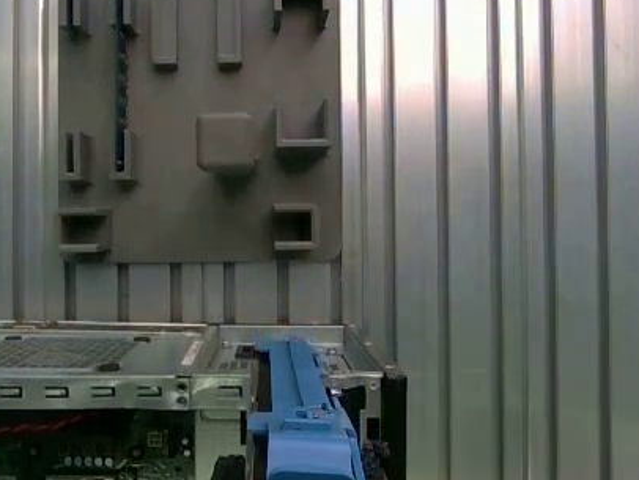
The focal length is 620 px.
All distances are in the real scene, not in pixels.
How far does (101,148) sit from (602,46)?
380 millimetres

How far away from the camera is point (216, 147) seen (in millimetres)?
314

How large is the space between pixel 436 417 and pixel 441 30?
28.8cm

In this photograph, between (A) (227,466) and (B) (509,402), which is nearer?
(A) (227,466)

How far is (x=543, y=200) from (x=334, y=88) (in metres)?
0.176

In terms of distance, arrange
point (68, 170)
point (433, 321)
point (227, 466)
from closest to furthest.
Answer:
point (227, 466)
point (68, 170)
point (433, 321)

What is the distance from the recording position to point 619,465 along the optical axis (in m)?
0.486

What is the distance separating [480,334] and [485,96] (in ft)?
0.579

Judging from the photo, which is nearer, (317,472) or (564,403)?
(317,472)

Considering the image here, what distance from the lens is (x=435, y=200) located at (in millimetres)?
471

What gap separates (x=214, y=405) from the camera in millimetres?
291

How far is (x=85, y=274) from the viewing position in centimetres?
44.8

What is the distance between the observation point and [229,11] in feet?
1.447

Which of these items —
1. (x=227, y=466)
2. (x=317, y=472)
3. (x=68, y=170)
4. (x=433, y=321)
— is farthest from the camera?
(x=433, y=321)

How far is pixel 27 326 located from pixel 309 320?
19.8 cm

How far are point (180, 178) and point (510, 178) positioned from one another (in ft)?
0.802

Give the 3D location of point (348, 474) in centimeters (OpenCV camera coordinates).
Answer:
(0.5, 4.4, 11.8)

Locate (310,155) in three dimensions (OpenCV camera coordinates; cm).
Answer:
(-0.7, -6.1, 44.6)

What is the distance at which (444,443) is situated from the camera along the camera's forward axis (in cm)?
47.4

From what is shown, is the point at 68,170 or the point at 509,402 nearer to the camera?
the point at 68,170

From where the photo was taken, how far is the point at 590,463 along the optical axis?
0.484 m

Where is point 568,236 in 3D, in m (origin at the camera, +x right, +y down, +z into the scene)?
(0.184, -0.003, 0.480)

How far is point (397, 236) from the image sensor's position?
0.468 m
